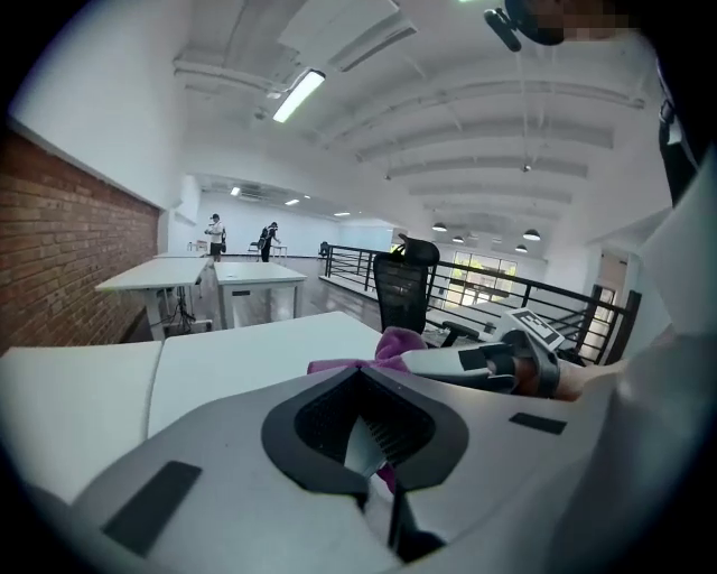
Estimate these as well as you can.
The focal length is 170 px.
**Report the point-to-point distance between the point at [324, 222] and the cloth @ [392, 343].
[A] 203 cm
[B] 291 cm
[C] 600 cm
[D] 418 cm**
[C]

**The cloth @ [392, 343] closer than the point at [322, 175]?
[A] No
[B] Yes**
[B]

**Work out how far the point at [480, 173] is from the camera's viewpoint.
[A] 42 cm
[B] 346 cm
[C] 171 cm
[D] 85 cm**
[B]

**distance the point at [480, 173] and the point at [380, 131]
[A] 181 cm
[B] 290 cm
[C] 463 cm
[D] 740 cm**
[B]

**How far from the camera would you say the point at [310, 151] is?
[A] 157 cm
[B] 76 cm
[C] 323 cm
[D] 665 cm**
[C]

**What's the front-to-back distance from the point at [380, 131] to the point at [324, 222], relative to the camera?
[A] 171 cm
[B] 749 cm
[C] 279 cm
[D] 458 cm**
[C]

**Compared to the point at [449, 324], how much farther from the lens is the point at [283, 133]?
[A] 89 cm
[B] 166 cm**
[B]

